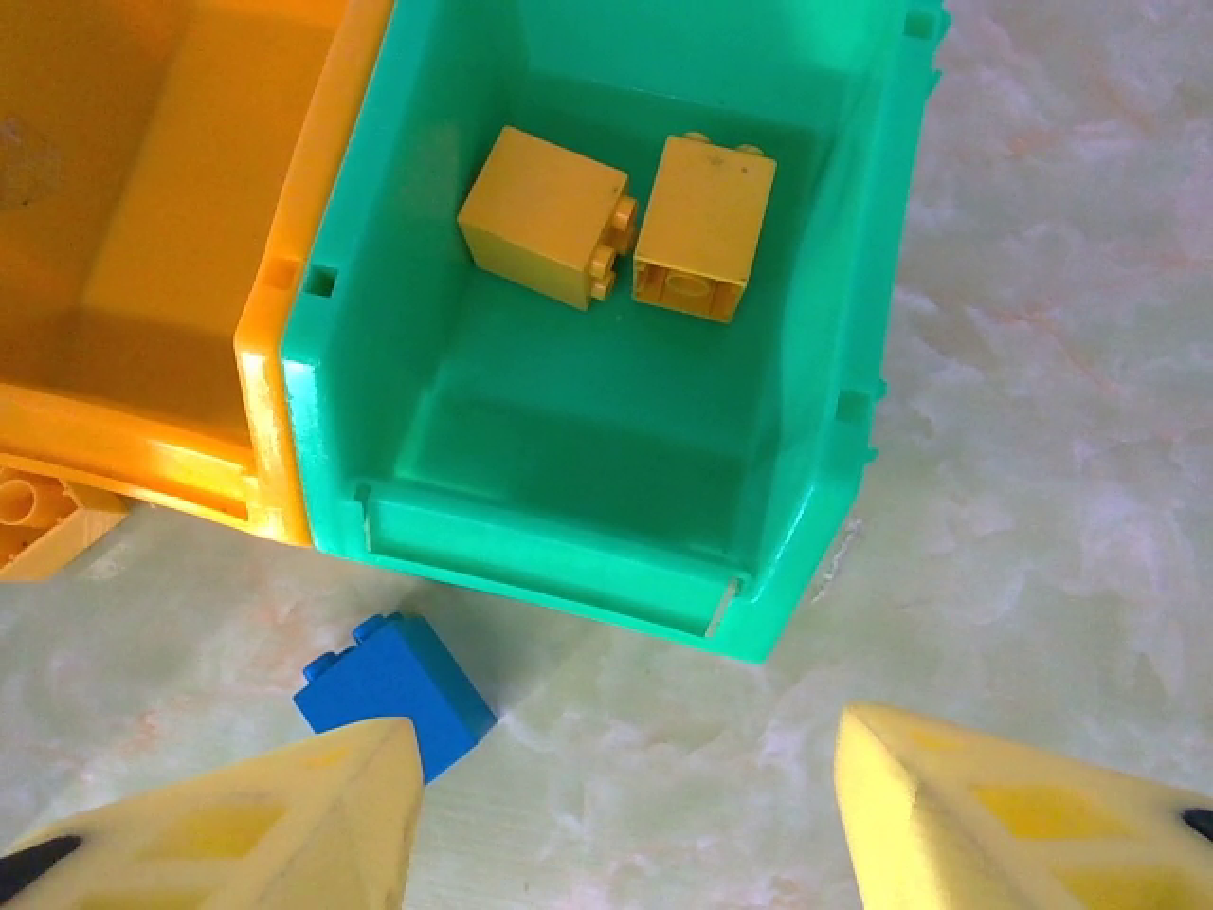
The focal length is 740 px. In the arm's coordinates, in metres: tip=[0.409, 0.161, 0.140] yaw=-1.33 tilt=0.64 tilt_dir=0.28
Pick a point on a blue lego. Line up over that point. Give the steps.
Blue lego: pixel (389, 692)
Going straight down, the gripper lands at: (638, 668)
Gap right in the image ≈ -0.062 m
Gap up in the image ≈ -0.002 m
Image right, in the arm's axes = (cos(yaw), sin(yaw)) = (cos(-1.33), sin(-1.33)) = (0.238, -0.971)
Image up, in the arm's axes = (-sin(yaw), cos(yaw)) = (0.971, 0.238)
Move = gap right × image right + gap up × image up = -0.062 × (0.238, -0.971) + (-0.002) × (0.971, 0.238) = (-0.017, 0.060) m
Target = tip + move = (0.409, 0.161) + (-0.017, 0.060) = (0.392, 0.221) m
Distance to move = √((-0.017)² + 0.060²) = 0.062 m
Lined up already (within 0.02 m)? 0.062 ≥ 0.02, so no
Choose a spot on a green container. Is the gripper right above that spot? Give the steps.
Green container: pixel (550, 550)
Going straight down, the gripper lands at: (638, 668)
Gap right in the image ≈ -0.020 m
Gap up in the image ≈ 0.032 m
Image right, in the arm's axes = (cos(yaw), sin(yaw)) = (cos(-1.33), sin(-1.33)) = (0.238, -0.971)
Image up, in the arm's axes = (-sin(yaw), cos(yaw)) = (0.971, 0.238)
Move = gap right × image right + gap up × image up = -0.020 × (0.238, -0.971) + 0.032 × (0.971, 0.238) = (0.026, 0.027) m
Target = tip + move = (0.409, 0.161) + (0.026, 0.027) = (0.435, 0.188) m
Distance to move = √(0.026² + 0.027²) = 0.037 m
Lined up (within 0.02 m)? 0.037 ≥ 0.02, so no
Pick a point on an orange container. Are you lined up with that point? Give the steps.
Orange container: pixel (152, 230)
Going straight down, the gripper lands at: (638, 668)
Gap right in the image ≈ -0.154 m
Gap up in the image ≈ 0.142 m
Image right, in the arm's axes = (cos(yaw), sin(yaw)) = (cos(-1.33), sin(-1.33)) = (0.238, -0.971)
Image up, in the arm's axes = (-sin(yaw), cos(yaw)) = (0.971, 0.238)
Move = gap right × image right + gap up × image up = -0.154 × (0.238, -0.971) + 0.142 × (0.971, 0.238) = (0.101, 0.183) m
Target = tip + move = (0.409, 0.161) + (0.101, 0.183) = (0.510, 0.344) m
Distance to move = √(0.101² + 0.183²) = 0.209 m
Lined up (within 0.02 m)? 0.209 ≥ 0.02, so no
